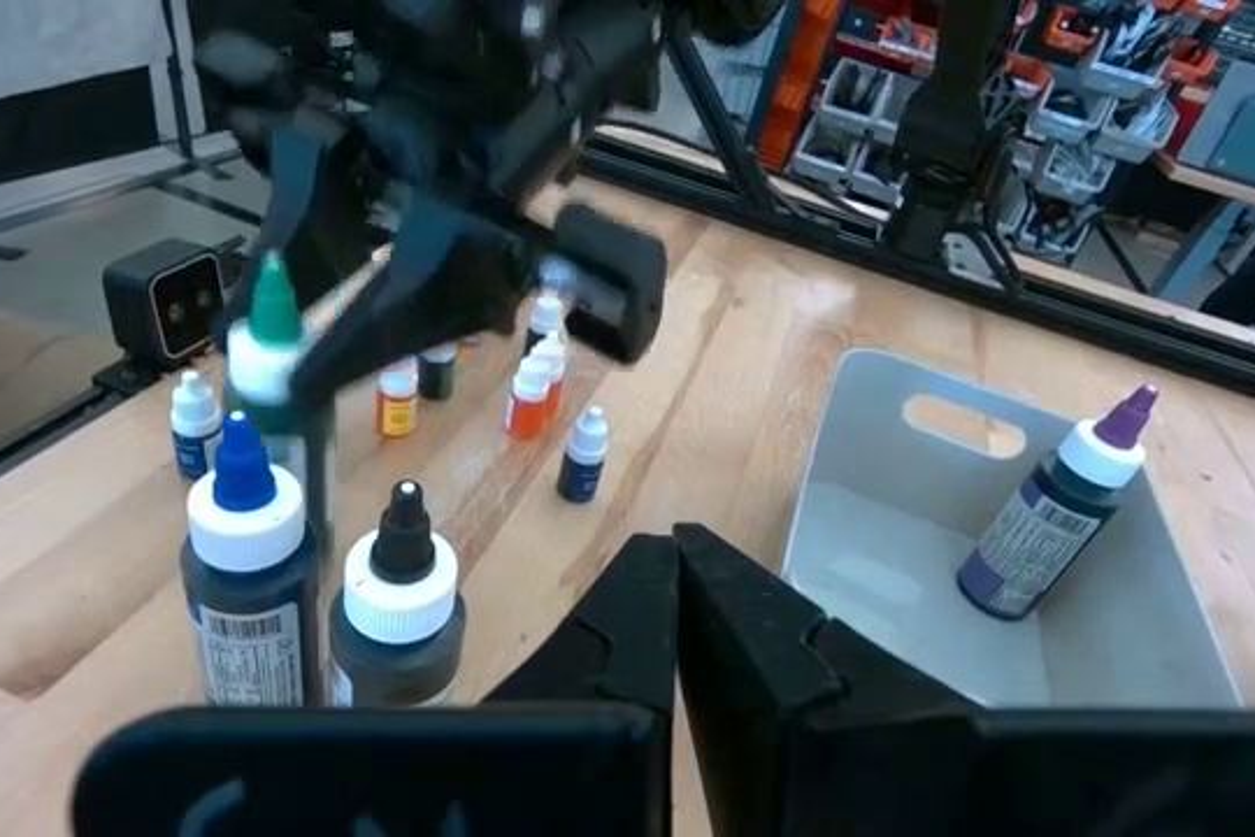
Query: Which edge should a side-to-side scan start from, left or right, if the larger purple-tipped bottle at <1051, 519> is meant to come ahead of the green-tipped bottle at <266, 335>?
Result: right
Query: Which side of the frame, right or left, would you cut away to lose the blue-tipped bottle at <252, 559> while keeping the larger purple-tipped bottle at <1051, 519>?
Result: left
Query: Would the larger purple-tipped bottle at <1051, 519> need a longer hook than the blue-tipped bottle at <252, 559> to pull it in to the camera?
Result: yes
